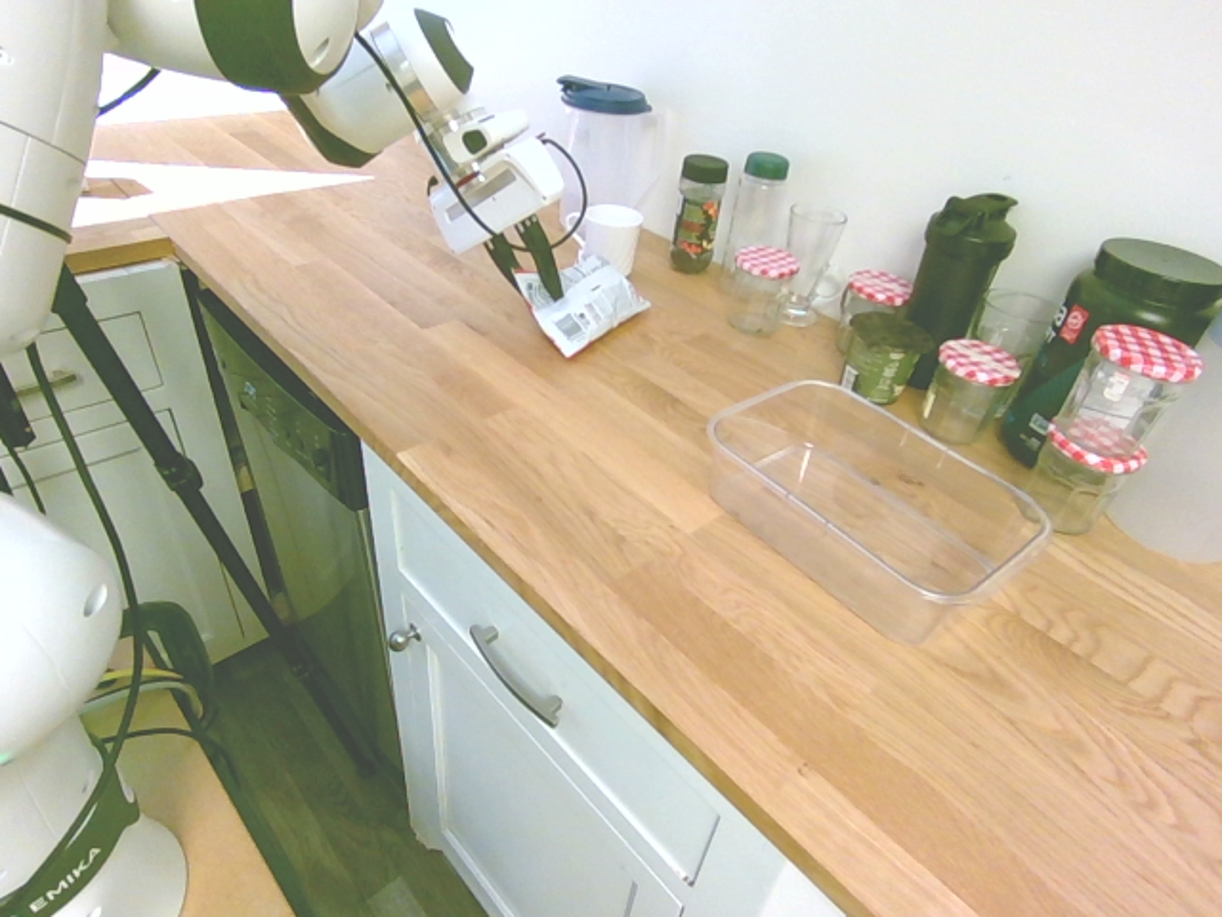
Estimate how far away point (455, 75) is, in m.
0.724
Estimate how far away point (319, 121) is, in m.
0.692
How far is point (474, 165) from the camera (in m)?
0.831
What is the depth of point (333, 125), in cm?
71.0
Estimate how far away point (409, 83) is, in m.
0.709
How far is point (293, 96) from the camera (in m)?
0.637
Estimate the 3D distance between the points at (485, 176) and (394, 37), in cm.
16.9
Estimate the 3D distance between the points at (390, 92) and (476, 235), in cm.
20.9
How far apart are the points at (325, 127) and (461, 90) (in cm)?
13.7
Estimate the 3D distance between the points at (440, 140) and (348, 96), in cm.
12.0
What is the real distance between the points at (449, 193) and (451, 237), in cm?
5.9
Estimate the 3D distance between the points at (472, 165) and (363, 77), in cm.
15.3
